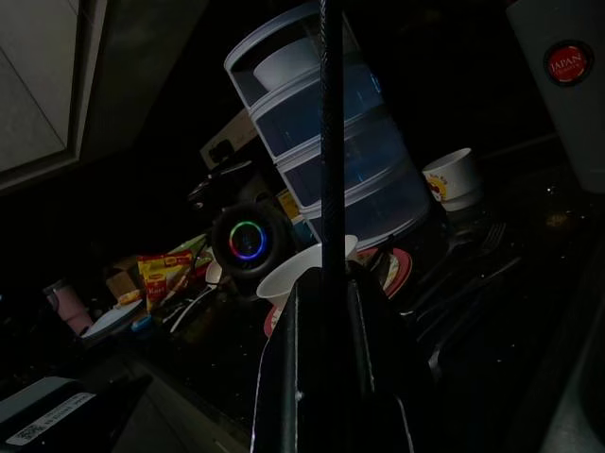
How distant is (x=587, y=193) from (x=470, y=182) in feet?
0.555

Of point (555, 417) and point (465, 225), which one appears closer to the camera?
point (555, 417)

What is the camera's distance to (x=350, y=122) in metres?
0.630

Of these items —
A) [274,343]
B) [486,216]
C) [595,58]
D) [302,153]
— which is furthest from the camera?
[302,153]

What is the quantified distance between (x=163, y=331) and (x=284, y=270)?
1.451 feet

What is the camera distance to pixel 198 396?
506mm

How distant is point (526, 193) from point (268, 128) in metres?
0.446

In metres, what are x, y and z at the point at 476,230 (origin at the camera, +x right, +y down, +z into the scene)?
(0.238, 0.016, 0.511)

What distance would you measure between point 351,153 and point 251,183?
357 mm

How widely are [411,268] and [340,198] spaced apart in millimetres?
456

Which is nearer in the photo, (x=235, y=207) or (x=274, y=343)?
(x=274, y=343)

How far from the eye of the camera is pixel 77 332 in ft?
4.273

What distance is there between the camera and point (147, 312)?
1098 mm

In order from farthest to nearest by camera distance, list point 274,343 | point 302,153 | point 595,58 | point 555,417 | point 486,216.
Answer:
1. point 302,153
2. point 486,216
3. point 595,58
4. point 555,417
5. point 274,343

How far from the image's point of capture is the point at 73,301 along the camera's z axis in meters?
1.322

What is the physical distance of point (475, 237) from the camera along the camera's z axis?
0.490 m

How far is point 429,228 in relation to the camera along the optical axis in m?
0.619

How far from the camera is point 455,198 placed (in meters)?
0.621

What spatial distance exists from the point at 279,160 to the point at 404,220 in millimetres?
248

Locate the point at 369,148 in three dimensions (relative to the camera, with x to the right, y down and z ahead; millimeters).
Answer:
(117, -121, 651)

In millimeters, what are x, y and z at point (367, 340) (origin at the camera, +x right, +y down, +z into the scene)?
(13, 23, 71)

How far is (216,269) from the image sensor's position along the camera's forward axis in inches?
37.79
